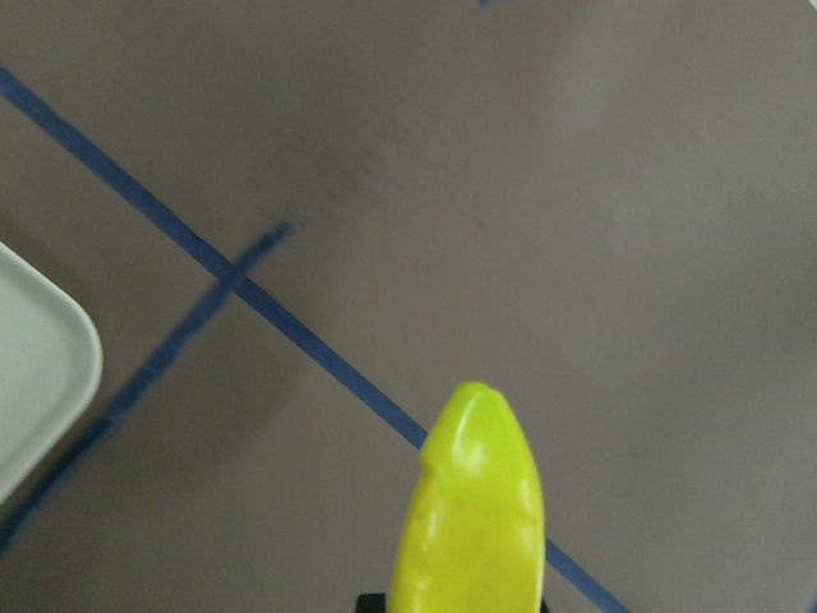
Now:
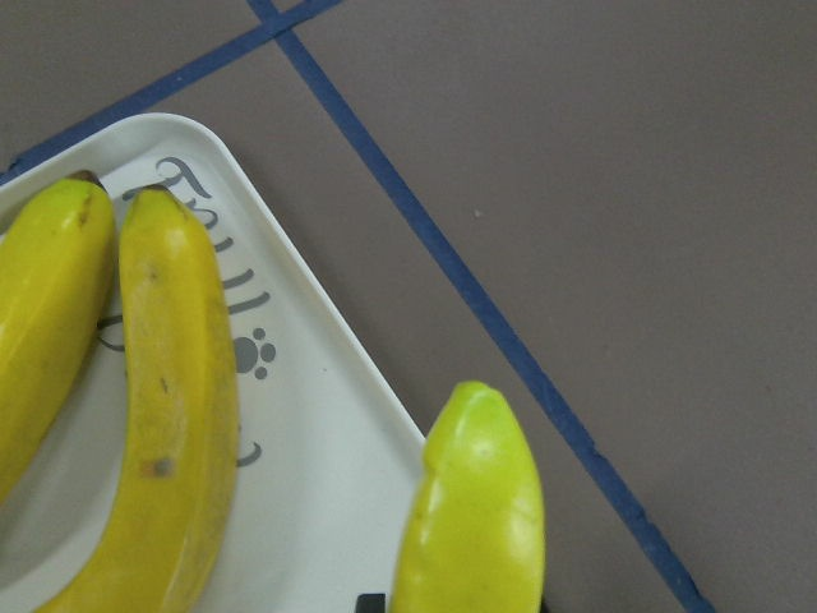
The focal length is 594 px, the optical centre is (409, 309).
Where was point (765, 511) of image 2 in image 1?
[108, 43]
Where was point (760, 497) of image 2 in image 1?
[102, 32]
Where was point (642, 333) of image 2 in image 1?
out of view
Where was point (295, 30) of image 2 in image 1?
out of view
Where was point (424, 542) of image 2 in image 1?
moved
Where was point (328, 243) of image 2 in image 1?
out of view
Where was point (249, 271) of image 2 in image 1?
out of view
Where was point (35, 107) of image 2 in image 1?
out of view
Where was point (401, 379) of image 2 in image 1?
out of view
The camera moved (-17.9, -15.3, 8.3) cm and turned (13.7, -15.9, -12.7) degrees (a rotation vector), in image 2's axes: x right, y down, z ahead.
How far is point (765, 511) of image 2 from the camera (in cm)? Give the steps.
In image 1: (108, 43)
Lens distortion: small
With the camera's turn undone = (108, 43) rotated by (-13.7, 15.9, 12.7) degrees = (348, 180)
Shift in x = 348 - 765 = -417 px
Pixels from centre = 348 - 409 = -61 px
Depth = (focal length × move right - pixels from centre × move ahead) / shift = (594 × (-17.9) - (-61) × 8.3) / (-417) = (-10632.6 - (-506.3)) / (-417) = -10126.3 / (-417) = 24.3 cm
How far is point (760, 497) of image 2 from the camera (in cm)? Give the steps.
In image 1: (102, 32)
Lens distortion: small
With the camera's turn undone = (102, 32) rotated by (-13.7, 15.9, 12.7) degrees = (345, 171)
Shift in x = 345 - 760 = -415 px
Pixels from centre = 345 - 409 = -64 px
Depth = (focal length × move right - pixels from centre × move ahead) / shift = (594 × (-17.9) - (-64) × 8.3) / (-415) = (-10632.6 - (-531.2)) / (-415) = -10101.4 / (-415) = 24.3 cm
